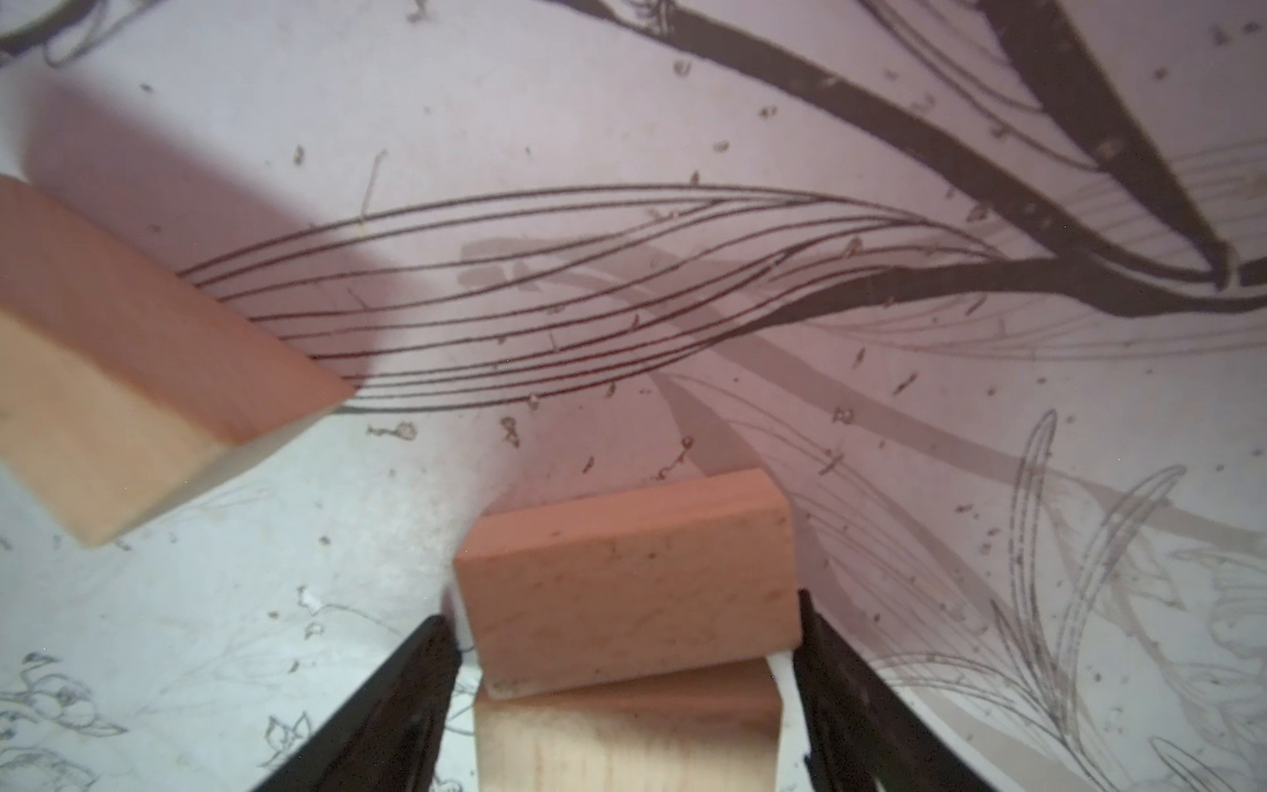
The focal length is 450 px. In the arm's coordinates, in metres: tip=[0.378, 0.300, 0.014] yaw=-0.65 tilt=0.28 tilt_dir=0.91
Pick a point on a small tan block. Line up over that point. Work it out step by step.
Small tan block: pixel (626, 582)
Spot straight below the gripper: (627, 641)
Offset right in the picture ≈ -0.001 m
Offset up in the picture ≈ 0.021 m
Picture right, in the arm's axes = (cos(yaw), sin(yaw)) = (cos(-0.65), sin(-0.65)) = (0.796, -0.605)
Picture up, in the arm's axes = (-sin(yaw), cos(yaw)) = (0.605, 0.796)
Move = offset right × picture right + offset up × picture up = -0.001 × (0.796, -0.605) + 0.021 × (0.605, 0.796) = (0.012, 0.017) m
Goal = tip + move = (0.378, 0.300) + (0.012, 0.017) = (0.390, 0.317) m
Distance to move = √(0.012² + 0.017²) = 0.021 m
Already lined up (within 0.02 m)? 0.021 ≥ 0.02, so no
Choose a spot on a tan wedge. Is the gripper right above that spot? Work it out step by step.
Tan wedge: pixel (117, 385)
Spot straight below the gripper: (627, 641)
Offset right in the picture ≈ -0.064 m
Offset up in the picture ≈ 0.057 m
Picture right, in the arm's axes = (cos(yaw), sin(yaw)) = (cos(-0.65), sin(-0.65)) = (0.796, -0.605)
Picture up, in the arm's axes = (-sin(yaw), cos(yaw)) = (0.605, 0.796)
Move = offset right × picture right + offset up × picture up = -0.064 × (0.796, -0.605) + 0.057 × (0.605, 0.796) = (-0.016, 0.084) m
Goal = tip + move = (0.378, 0.300) + (-0.016, 0.084) = (0.362, 0.384) m
Distance to move = √((-0.016)² + 0.084²) = 0.086 m
Lined up (within 0.02 m)? 0.086 ≥ 0.02, so no
